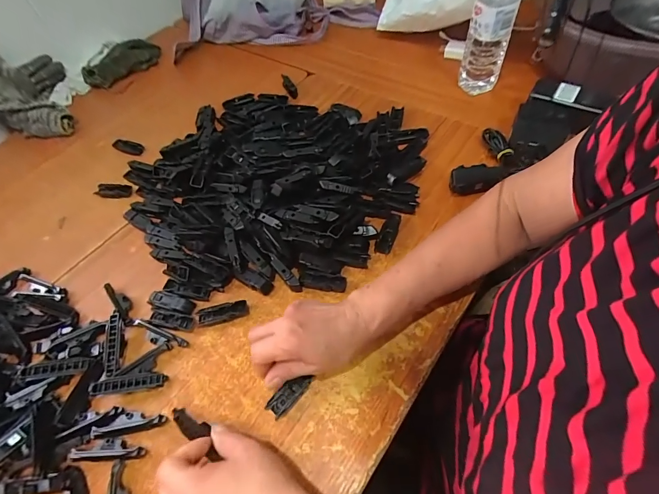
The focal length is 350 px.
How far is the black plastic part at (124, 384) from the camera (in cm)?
40.7
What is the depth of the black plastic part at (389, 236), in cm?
49.6
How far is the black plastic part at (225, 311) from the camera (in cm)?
45.6
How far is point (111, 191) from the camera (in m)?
0.592
